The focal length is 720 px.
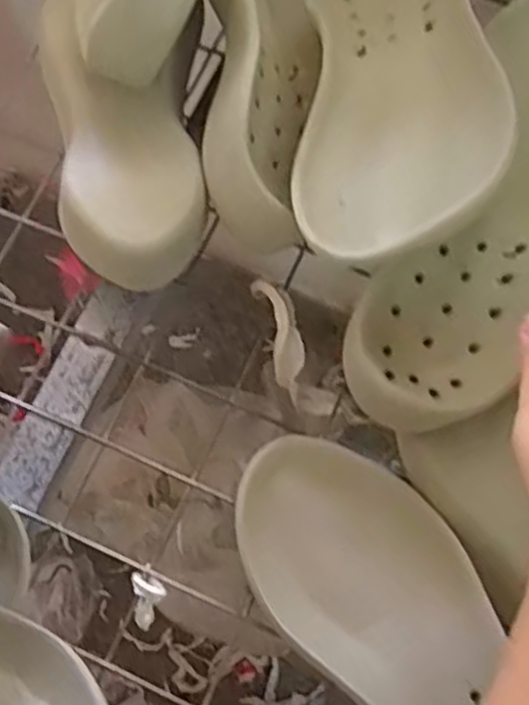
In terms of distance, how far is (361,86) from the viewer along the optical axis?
512 mm

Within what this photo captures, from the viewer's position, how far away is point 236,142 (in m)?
0.48

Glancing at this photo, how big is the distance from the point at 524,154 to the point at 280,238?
0.573 ft

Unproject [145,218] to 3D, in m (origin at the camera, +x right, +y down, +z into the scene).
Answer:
(-0.078, -0.084, 0.476)

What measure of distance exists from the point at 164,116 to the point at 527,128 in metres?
0.24

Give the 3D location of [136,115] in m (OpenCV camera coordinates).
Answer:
(-0.090, -0.159, 0.516)

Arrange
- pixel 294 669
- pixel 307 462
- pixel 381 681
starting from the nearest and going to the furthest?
pixel 381 681, pixel 307 462, pixel 294 669

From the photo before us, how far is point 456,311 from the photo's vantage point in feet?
1.53

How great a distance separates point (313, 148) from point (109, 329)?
0.18 meters

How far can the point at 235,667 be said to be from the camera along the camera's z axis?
3.641 feet

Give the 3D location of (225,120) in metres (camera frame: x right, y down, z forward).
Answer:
(-0.028, -0.143, 0.486)

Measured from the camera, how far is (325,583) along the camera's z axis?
45.2 cm

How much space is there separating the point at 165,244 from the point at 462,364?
201 mm

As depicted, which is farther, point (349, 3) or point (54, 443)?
point (349, 3)

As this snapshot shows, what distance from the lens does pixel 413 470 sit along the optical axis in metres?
0.46

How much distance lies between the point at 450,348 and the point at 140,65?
262 mm

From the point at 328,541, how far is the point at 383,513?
40 mm

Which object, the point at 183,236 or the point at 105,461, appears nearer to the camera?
the point at 183,236

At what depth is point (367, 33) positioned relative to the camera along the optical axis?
1.741 ft

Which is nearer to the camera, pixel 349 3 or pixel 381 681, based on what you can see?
pixel 381 681

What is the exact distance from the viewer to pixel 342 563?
458 mm

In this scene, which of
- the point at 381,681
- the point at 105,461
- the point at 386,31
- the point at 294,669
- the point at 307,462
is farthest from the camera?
the point at 294,669

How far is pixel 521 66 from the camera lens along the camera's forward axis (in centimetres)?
53.5
